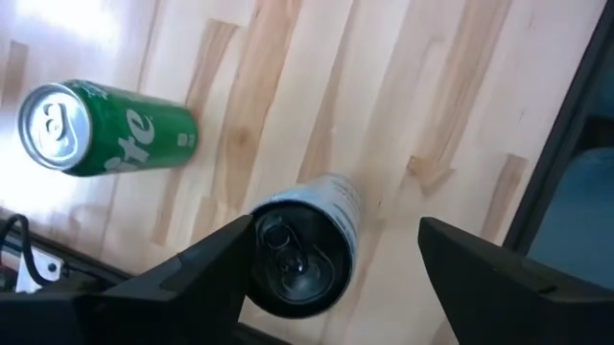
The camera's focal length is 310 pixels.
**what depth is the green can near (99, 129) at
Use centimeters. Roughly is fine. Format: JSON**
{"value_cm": 19}

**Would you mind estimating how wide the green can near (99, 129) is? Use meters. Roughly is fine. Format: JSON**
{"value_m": 0.06}

